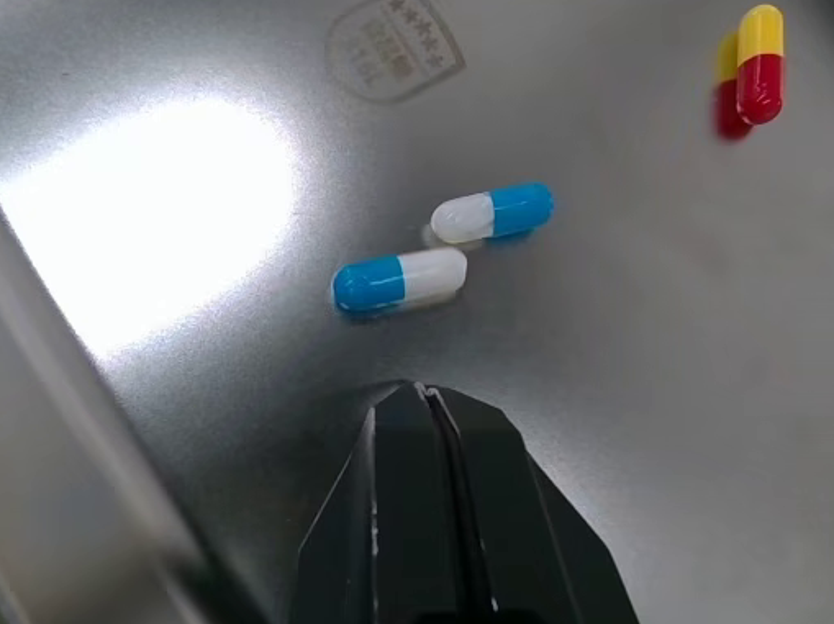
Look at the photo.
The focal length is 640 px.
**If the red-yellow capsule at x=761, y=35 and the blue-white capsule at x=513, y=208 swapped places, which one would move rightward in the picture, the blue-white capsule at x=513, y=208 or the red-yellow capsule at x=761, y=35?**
The blue-white capsule

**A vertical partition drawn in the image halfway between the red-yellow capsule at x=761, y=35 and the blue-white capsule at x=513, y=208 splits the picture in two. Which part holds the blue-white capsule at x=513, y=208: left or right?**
Left

